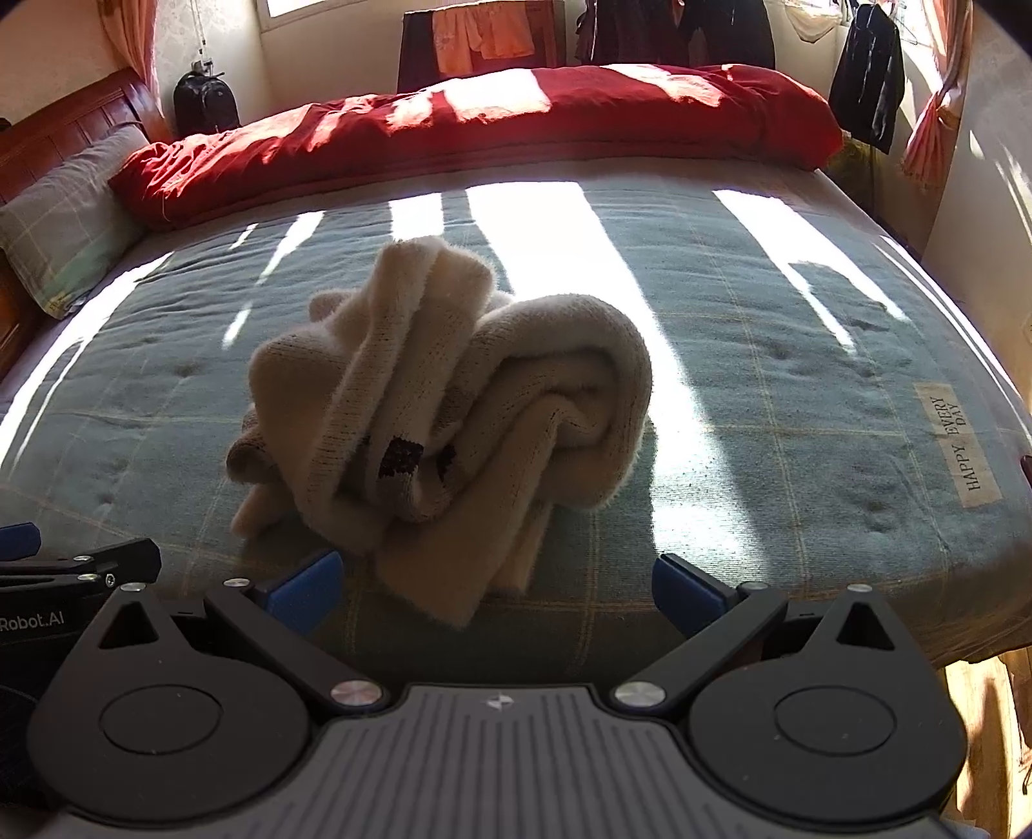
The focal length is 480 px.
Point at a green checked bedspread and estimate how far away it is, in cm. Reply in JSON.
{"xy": [836, 432], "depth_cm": 35.3}
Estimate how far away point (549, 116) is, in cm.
75.3
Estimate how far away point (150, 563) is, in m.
0.15
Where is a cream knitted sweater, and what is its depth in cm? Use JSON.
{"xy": [424, 423], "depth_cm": 25.5}
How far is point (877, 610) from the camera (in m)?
0.07
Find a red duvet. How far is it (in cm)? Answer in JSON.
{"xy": [503, 117], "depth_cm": 76.1}
